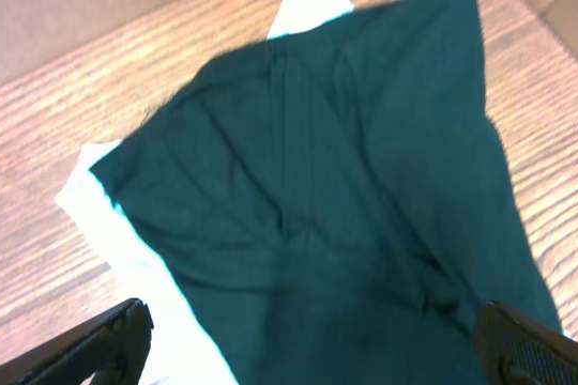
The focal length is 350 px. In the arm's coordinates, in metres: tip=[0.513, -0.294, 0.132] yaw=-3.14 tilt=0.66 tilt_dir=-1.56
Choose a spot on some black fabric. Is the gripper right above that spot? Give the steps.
Black fabric: at (308, 182)
Where the gripper would land: (314, 293)
Offset right in the picture ≈ -0.004 m
Offset up in the picture ≈ 0.071 m
Picture right, in the arm's axes = (cos(yaw), sin(yaw)) = (cos(-3.14), sin(-3.14)) = (-1.000, -0.002)
Picture up, in the arm's axes = (-sin(yaw), cos(yaw)) = (0.002, -1.000)
Move = offset right × picture right + offset up × picture up = -0.004 × (-1.000, -0.002) + 0.071 × (0.002, -1.000) = (0.004, -0.071) m
New position = tip + move = (0.513, -0.294) + (0.004, -0.071) = (0.517, -0.365) m
Distance to move = √(0.004² + (-0.071)²) = 0.071 m
Lined up (within 0.02 m)? 0.071 ≥ 0.02, so no
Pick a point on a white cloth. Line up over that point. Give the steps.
White cloth: at (184, 362)
Where the gripper would land: (314, 293)
Offset right in the picture ≈ -0.081 m
Offset up in the picture ≈ -0.043 m
Picture right, in the arm's axes = (cos(yaw), sin(yaw)) = (cos(-3.14), sin(-3.14)) = (-1.000, -0.002)
Picture up, in the arm's axes = (-sin(yaw), cos(yaw)) = (0.002, -1.000)
Move = offset right × picture right + offset up × picture up = -0.081 × (-1.000, -0.002) + (-0.043) × (0.002, -1.000) = (0.081, 0.043) m
New position = tip + move = (0.513, -0.294) + (0.081, 0.043) = (0.594, -0.251) m
Distance to move = √(0.081² + 0.043²) = 0.092 m
Lined up to begin with (within 0.02 m)? 0.092 ≥ 0.02, so no
